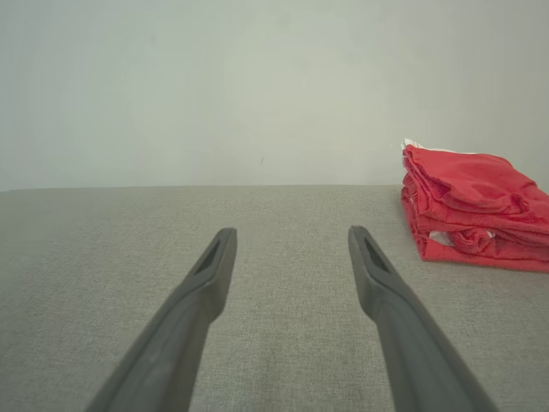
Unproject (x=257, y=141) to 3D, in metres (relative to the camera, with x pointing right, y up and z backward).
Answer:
(-0.036, 0.139, -0.628)

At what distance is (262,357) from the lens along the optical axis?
0.195 metres

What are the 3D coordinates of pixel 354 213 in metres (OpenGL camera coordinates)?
(0.105, -0.008, -0.361)

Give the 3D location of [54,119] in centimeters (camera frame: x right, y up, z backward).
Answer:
(-48.4, 19.1, -67.1)

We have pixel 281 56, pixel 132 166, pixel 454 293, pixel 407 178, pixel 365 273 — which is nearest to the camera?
pixel 365 273

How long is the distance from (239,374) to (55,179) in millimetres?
766

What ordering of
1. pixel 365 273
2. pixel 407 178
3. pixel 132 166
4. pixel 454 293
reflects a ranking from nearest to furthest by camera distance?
pixel 365 273 → pixel 454 293 → pixel 407 178 → pixel 132 166

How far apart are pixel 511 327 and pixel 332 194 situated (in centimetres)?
27.9

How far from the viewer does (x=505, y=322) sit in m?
0.199

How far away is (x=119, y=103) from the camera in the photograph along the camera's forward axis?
0.638 m

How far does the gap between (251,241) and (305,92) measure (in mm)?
380

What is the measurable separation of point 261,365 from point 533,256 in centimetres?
27.3

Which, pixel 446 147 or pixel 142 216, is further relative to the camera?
pixel 446 147

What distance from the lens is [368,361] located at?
18.3 cm

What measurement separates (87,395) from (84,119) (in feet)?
2.098

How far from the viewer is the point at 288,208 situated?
392 mm

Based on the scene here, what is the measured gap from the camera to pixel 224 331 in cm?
21.7

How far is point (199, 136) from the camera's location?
64.2cm

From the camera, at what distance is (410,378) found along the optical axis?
0.184 ft

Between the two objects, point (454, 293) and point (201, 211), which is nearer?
point (454, 293)

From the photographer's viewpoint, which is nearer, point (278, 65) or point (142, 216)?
point (142, 216)

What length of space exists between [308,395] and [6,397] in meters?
0.209

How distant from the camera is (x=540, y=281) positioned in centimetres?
23.3
